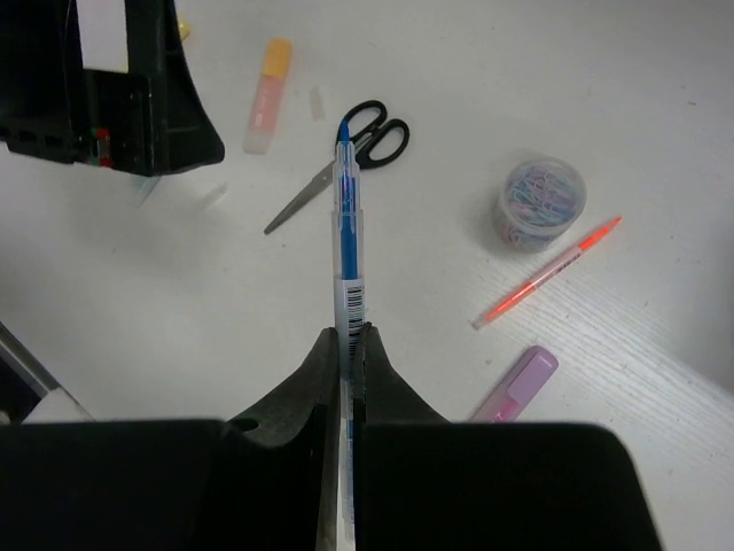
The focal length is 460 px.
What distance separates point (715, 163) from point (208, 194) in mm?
435

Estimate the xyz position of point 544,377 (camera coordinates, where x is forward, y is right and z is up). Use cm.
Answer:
(33.1, 12.8, -7.2)

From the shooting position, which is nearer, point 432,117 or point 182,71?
point 182,71

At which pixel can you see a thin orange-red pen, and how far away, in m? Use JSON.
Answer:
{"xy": [548, 272], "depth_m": 0.358}

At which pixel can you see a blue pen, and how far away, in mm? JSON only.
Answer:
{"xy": [346, 224], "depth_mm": 136}

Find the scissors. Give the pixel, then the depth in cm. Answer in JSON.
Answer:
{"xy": [314, 187], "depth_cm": 40.4}

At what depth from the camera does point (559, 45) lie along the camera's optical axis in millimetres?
410

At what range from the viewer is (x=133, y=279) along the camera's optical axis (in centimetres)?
40.7

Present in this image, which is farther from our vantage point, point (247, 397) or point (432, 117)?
point (432, 117)

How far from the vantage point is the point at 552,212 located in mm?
327

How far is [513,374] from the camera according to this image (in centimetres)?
34.0

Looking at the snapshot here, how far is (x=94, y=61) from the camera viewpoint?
474 mm

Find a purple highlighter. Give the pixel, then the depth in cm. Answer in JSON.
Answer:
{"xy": [516, 385], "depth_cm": 33.2}

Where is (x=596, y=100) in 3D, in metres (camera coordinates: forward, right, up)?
(0.392, 0.199, 0.156)

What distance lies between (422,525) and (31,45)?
26.8 centimetres

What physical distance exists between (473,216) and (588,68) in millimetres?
175

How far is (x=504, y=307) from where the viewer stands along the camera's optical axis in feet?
1.17

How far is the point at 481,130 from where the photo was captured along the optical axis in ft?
1.31

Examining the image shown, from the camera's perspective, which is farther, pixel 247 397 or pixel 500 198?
pixel 247 397

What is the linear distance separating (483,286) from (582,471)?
34.3 cm

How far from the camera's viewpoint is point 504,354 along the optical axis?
1.153 feet
